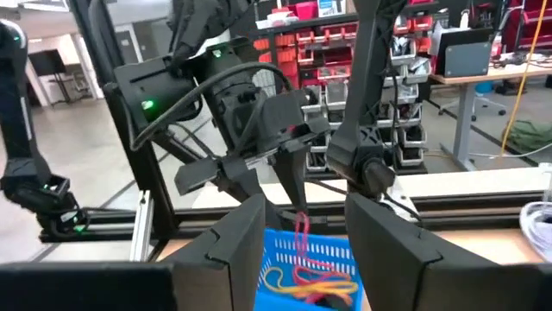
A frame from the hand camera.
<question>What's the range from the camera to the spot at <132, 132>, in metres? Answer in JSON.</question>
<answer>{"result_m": 0.286}</answer>
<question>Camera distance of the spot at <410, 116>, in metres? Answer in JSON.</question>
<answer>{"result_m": 1.915}</answer>
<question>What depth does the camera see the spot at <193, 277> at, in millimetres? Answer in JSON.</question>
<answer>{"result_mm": 40}</answer>
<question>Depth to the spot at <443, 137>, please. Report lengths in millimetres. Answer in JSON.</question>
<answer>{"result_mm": 2686}</answer>
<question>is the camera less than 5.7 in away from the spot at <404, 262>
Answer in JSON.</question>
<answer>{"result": true}</answer>
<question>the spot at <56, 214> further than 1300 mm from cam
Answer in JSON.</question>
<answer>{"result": false}</answer>
